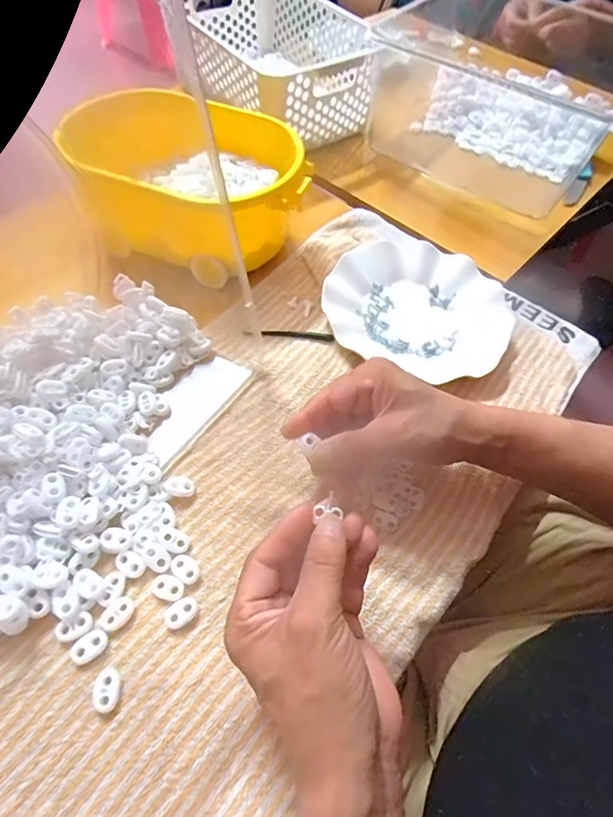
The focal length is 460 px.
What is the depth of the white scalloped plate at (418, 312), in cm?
46.9
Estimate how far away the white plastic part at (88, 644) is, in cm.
29.6
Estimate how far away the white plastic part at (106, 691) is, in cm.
28.4
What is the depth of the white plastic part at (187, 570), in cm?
32.4
